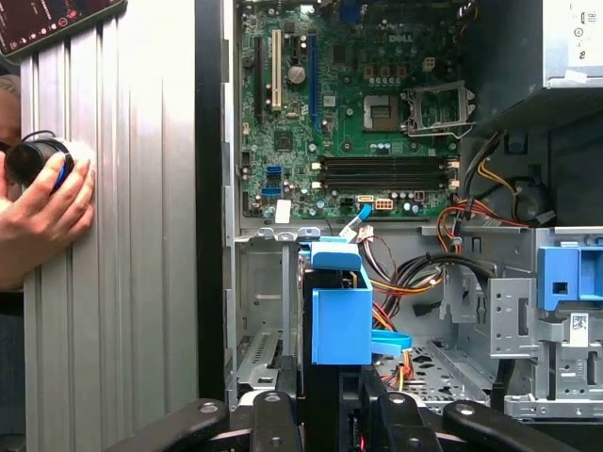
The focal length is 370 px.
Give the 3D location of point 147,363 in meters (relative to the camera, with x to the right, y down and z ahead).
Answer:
(-0.187, 0.161, 0.450)

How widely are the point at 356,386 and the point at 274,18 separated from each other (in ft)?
1.36

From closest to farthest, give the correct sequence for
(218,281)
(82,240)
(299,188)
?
1. (218,281)
2. (299,188)
3. (82,240)

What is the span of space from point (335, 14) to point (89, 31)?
0.30 meters

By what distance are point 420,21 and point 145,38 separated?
321 mm

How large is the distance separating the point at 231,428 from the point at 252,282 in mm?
339

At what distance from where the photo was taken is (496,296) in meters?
0.27

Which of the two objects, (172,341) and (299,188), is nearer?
(299,188)

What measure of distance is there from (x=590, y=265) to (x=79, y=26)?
0.57 m

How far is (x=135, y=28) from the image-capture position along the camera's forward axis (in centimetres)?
44.3

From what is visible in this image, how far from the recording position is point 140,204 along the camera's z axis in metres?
0.45

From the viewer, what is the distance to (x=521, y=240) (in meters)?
0.29

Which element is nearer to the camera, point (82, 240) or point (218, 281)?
point (218, 281)

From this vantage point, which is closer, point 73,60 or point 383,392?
point 383,392

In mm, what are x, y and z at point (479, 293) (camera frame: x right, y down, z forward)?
(185, 65, 385)

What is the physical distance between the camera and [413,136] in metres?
0.41

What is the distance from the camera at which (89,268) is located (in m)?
0.45

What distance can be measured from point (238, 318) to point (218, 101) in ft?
0.78

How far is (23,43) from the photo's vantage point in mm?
442

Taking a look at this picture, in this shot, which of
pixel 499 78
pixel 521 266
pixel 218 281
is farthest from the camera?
pixel 499 78

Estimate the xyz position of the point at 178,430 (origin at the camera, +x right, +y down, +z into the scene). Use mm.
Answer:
(-31, 50, 92)

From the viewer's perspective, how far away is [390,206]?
411 millimetres

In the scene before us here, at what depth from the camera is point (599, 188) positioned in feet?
1.11
